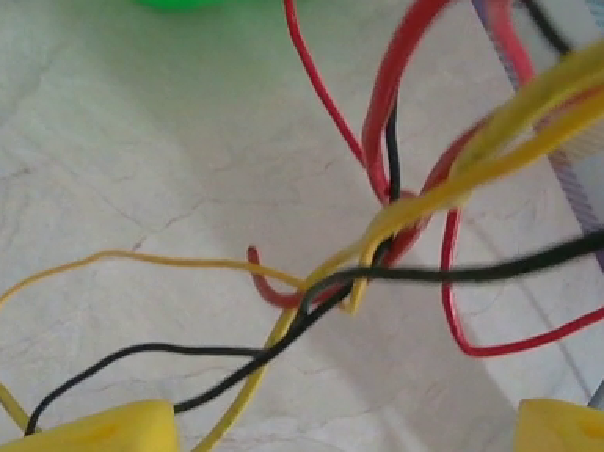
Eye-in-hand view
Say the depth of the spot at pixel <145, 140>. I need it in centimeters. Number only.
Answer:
29.4
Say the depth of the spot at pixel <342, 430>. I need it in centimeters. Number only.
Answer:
31.3
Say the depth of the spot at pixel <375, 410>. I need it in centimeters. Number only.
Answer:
33.2
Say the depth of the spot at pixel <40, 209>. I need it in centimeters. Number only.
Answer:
25.1
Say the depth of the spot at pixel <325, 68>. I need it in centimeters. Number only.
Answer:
40.3
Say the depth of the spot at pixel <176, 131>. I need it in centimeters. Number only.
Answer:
30.7
